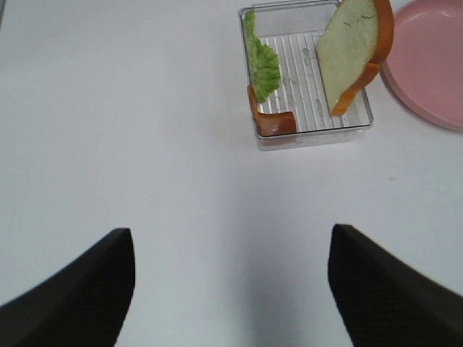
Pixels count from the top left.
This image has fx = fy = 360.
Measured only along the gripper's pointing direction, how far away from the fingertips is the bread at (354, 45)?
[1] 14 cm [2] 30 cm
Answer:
2
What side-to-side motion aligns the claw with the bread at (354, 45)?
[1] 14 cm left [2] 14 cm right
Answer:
2
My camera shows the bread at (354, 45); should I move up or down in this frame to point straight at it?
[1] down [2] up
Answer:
2
